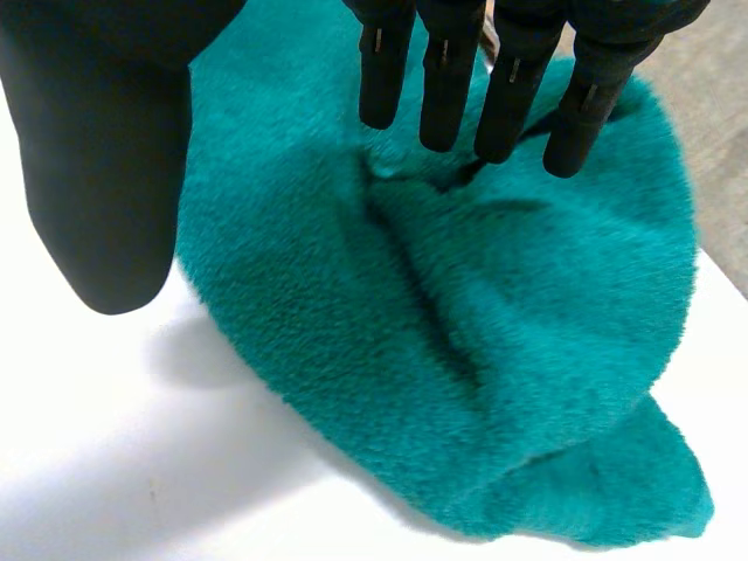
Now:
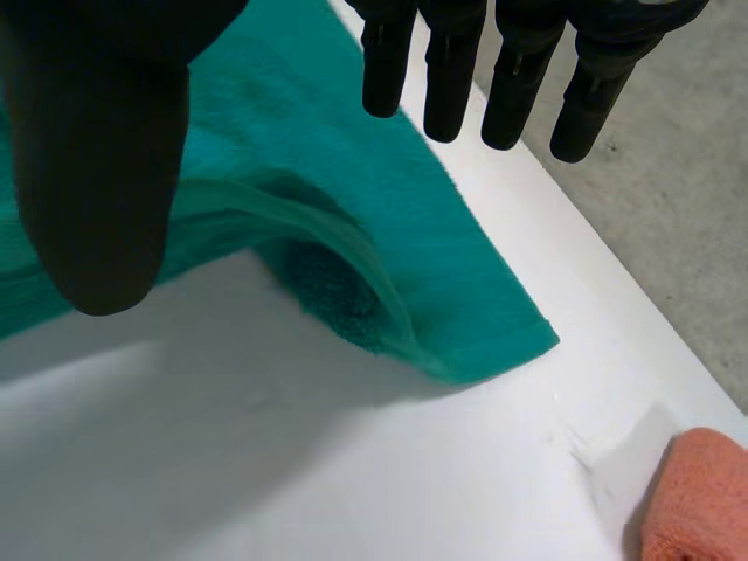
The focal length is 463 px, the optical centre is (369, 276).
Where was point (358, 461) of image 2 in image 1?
out of view
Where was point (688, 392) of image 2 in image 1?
out of view
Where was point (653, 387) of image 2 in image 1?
out of view
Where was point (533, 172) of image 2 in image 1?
[730, 297]
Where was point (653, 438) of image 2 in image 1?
out of view
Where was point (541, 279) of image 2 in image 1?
out of view
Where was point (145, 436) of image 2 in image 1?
out of view
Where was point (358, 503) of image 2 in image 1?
out of view
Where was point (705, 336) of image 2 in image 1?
out of view
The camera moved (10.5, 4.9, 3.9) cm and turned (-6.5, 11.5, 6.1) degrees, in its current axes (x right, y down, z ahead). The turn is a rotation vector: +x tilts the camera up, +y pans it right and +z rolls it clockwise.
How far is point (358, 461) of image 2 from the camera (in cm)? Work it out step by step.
In image 1: out of view, so can't triangulate
Depth by eye ≈ 17.7 cm
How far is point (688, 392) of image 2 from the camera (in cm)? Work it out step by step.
In image 1: out of view, so can't triangulate
Depth by eye ≈ 45.3 cm
